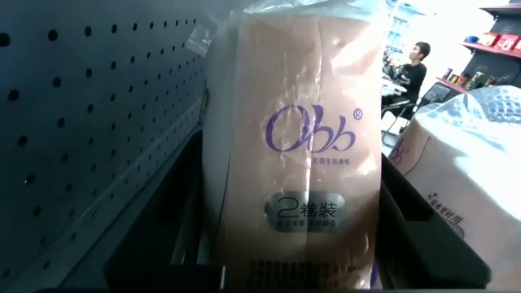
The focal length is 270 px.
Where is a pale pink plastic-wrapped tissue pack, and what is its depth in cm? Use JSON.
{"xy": [291, 125], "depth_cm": 6.5}
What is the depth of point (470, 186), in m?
0.13
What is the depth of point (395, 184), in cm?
7.4
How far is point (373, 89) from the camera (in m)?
0.07
